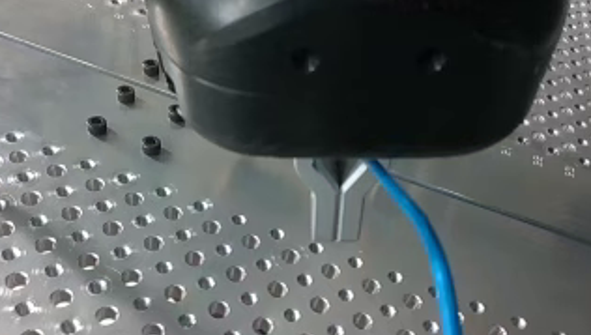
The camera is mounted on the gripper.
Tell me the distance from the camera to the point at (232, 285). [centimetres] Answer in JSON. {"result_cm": 24.8}
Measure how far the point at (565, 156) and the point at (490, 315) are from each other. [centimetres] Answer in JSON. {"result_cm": 14.7}
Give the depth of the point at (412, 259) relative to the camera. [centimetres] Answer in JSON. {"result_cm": 27.9}
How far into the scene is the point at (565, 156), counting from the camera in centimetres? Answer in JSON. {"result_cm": 36.2}
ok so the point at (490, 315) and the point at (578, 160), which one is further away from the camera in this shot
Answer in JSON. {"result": "point at (578, 160)"}
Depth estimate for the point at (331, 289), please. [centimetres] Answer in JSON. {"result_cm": 25.6}
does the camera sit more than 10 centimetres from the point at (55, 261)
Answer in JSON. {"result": true}
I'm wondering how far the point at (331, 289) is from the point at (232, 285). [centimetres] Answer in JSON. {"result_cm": 4.5}
